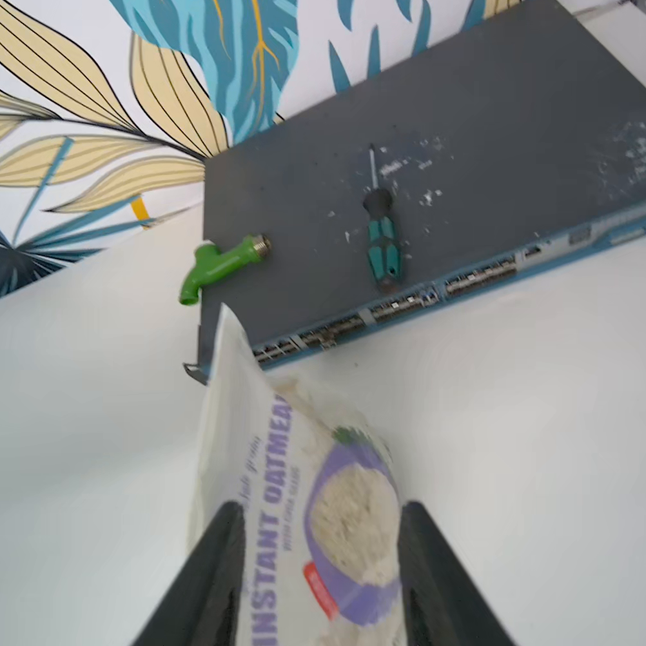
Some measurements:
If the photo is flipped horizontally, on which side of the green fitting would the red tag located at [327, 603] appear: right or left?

left

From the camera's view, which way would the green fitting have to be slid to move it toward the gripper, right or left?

right

